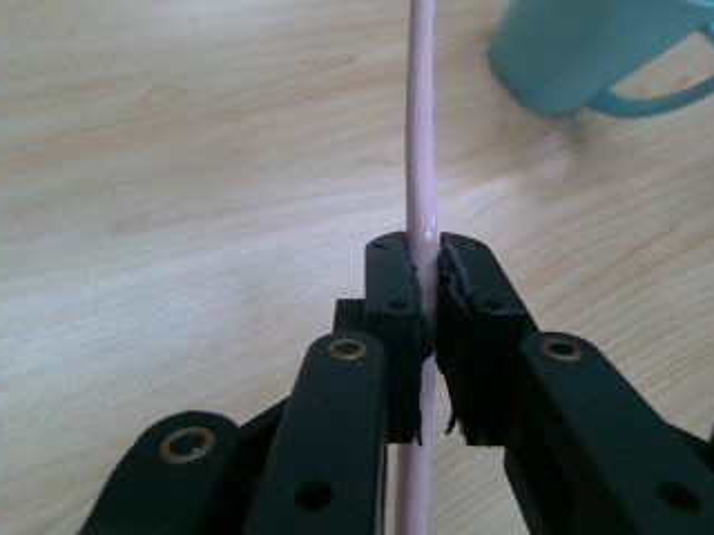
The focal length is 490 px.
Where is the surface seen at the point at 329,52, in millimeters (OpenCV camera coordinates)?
(-15, -115, 258)

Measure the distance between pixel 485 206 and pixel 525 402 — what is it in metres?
0.200

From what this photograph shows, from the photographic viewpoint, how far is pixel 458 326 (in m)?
0.086

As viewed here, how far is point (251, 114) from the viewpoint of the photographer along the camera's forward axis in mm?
235

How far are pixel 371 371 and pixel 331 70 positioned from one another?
222mm

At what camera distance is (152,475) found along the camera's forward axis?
5.5 cm

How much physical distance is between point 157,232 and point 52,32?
10.4 centimetres

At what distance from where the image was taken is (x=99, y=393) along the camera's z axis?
186mm

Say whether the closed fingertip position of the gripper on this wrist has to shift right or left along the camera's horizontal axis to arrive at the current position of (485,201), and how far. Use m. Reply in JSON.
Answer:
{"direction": "right", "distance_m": 0.056}

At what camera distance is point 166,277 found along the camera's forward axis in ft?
0.668

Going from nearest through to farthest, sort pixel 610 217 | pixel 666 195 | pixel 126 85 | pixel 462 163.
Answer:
pixel 126 85 → pixel 462 163 → pixel 610 217 → pixel 666 195

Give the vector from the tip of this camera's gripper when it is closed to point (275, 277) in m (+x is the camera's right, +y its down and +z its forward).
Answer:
(-0.050, -0.003, 0.104)

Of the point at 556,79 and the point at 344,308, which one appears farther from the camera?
the point at 556,79

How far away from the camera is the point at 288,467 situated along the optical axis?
5.4 cm

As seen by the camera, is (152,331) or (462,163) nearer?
(152,331)

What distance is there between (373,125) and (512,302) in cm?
19.2

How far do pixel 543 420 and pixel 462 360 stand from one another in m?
0.020

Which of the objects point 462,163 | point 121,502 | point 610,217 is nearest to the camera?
point 121,502

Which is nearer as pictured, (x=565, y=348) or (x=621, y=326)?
(x=565, y=348)

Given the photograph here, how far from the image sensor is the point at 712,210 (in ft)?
1.035

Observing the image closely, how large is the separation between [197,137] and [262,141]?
0.096 feet

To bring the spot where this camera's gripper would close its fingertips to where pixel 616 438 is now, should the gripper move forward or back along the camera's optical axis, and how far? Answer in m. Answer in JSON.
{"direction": "back", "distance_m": 0.057}

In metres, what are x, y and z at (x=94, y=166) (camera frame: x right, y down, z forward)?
(-0.110, -0.043, 0.208)

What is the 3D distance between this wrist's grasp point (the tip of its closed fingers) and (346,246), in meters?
0.120

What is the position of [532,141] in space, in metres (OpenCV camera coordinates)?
(0.104, -0.075, 0.283)

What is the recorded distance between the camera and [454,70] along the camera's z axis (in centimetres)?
28.0

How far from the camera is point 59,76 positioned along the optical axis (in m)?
0.214
